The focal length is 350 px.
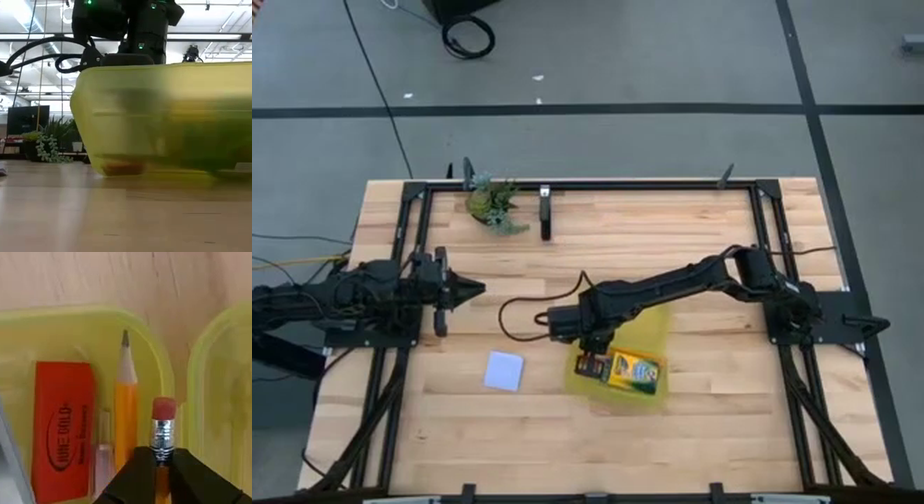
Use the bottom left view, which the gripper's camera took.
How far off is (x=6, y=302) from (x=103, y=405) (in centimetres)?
6.0

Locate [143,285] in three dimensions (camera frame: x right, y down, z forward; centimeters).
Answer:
(0.7, -3.7, 14.4)

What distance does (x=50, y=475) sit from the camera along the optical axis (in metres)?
0.13

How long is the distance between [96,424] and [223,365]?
5.7 centimetres

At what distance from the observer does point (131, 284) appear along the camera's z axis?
0.473ft

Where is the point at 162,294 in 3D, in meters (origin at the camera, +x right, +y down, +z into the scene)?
(0.014, -0.033, 0.144)

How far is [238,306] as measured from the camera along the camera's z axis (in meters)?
0.14

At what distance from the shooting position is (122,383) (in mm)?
123

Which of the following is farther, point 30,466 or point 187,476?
point 30,466

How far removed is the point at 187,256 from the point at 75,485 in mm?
100

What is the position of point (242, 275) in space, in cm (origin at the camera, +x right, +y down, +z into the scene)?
(4.6, -4.0, 14.1)

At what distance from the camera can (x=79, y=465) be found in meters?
0.13

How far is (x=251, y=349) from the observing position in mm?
144

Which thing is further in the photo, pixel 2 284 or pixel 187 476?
pixel 2 284

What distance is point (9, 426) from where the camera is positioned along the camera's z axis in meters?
0.13

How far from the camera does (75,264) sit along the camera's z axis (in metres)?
0.14

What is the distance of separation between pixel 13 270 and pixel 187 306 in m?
0.07

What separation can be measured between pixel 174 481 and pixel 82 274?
0.09 metres

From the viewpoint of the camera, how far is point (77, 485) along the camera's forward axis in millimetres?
134
